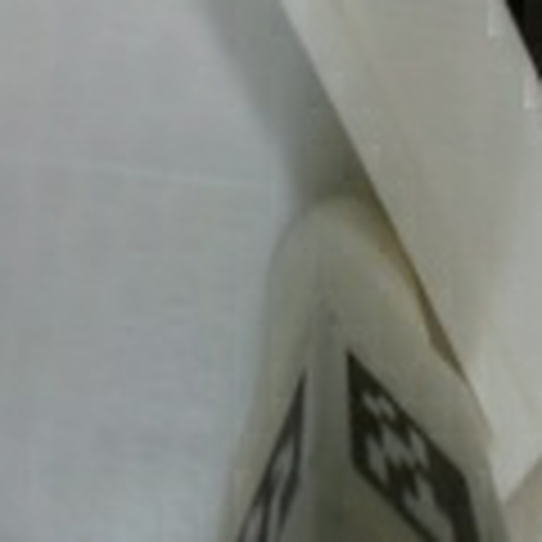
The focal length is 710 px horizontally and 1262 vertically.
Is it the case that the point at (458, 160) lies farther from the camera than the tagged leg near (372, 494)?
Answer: Yep
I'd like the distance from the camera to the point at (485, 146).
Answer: 11.5 cm
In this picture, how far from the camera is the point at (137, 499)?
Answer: 16.1 cm
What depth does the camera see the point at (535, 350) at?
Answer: 12.1 cm
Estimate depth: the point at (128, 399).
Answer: 15.7 cm
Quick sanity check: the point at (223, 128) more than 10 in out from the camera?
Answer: Nope
